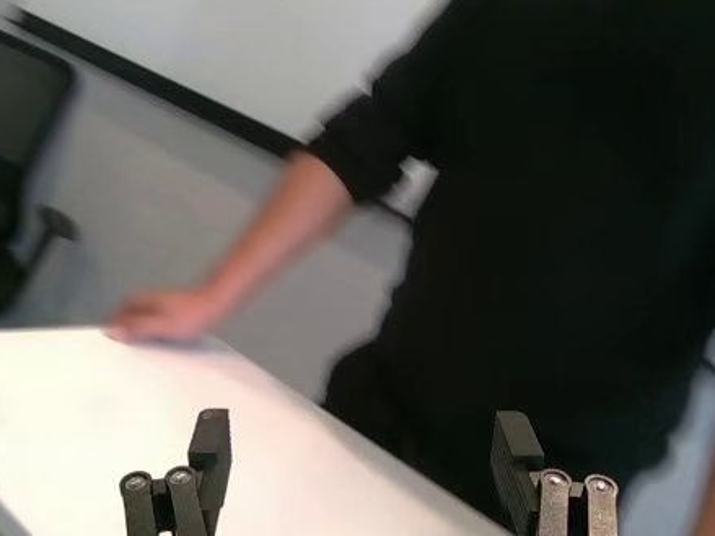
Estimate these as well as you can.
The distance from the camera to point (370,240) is 142.2 cm.
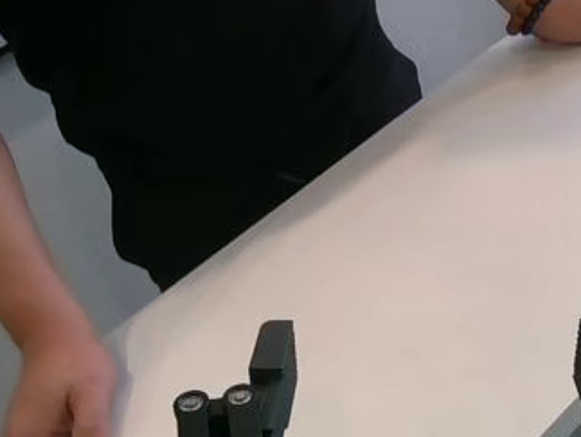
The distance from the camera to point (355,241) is 55.9 cm.
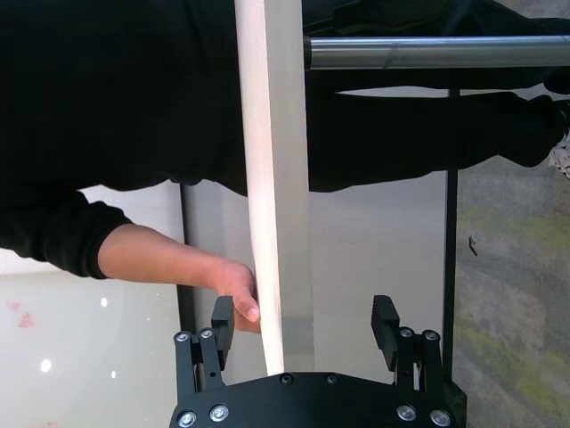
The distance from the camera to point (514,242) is 103.4 cm.
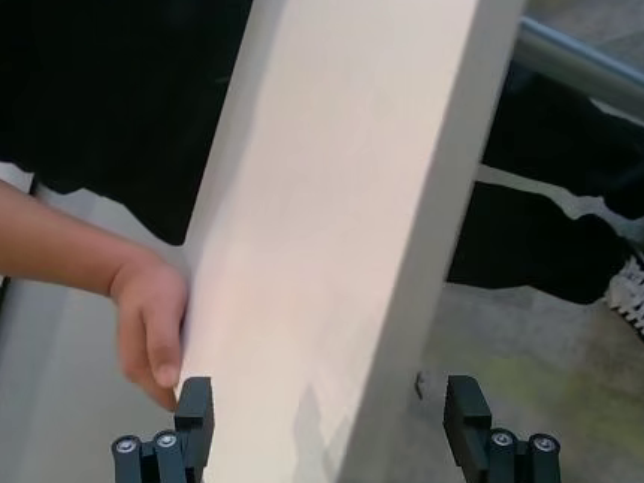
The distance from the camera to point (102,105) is 51.7 cm.
